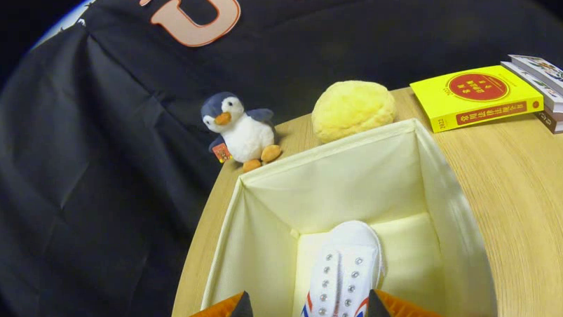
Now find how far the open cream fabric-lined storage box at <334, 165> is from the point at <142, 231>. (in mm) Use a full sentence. A straight line from the point at <142, 231> to the open cream fabric-lined storage box at <334, 165> would be 801mm long.
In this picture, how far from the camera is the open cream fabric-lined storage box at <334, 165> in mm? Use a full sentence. By my estimate, the open cream fabric-lined storage box at <334, 165> is 230mm from the camera.
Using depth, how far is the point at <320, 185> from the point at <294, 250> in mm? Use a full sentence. The distance from the point at <320, 185> to the point at <294, 250> is 123mm.
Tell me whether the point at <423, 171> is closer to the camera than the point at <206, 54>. Yes
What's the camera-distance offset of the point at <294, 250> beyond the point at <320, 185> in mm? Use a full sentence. The depth of the point at <294, 250> exceeds that of the point at <320, 185> by 46mm.
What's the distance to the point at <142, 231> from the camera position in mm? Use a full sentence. Looking through the camera, the point at <142, 231> is about 710mm away.
